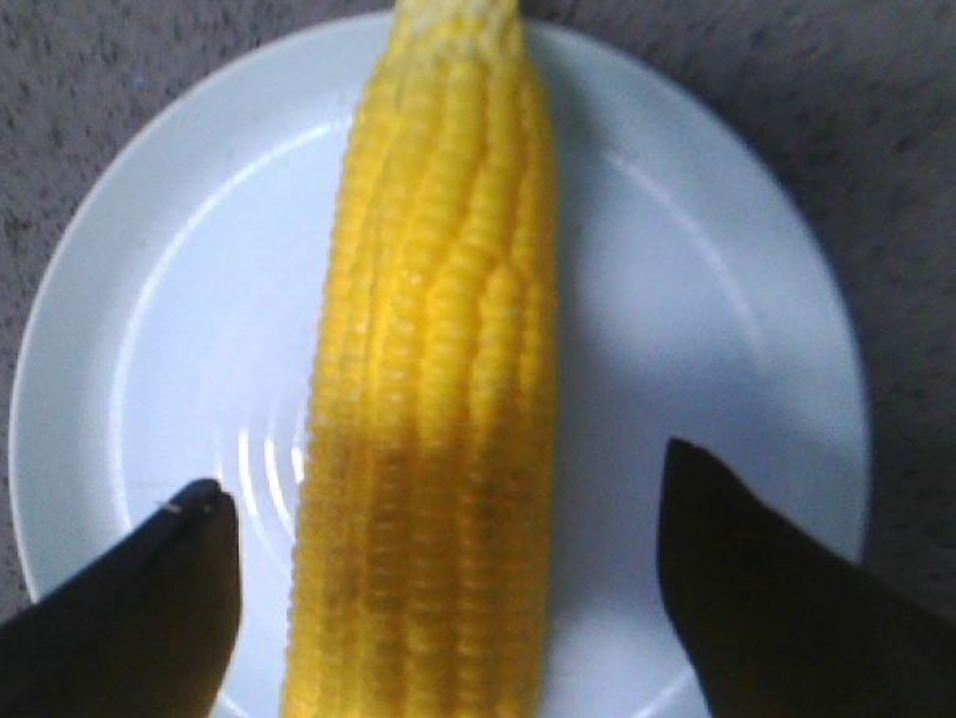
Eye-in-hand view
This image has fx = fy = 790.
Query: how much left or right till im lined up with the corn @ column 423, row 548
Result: Maybe 0.5 cm to the left.
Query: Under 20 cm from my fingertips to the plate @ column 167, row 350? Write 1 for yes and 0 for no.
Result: 1
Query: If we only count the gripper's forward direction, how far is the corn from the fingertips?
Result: About 0.7 cm along the axis.
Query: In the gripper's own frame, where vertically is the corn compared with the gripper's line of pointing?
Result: The corn is 0.8 cm down.
